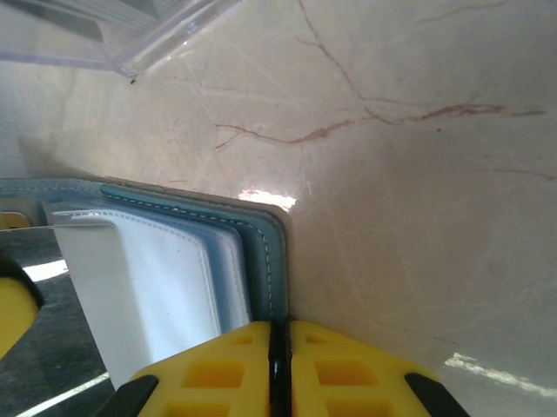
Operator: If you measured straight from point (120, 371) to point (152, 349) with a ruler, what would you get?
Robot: 29 millimeters
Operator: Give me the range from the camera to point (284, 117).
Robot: 66 millimeters
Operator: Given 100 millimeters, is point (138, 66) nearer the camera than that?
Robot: Yes
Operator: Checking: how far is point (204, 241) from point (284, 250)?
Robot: 19 millimeters
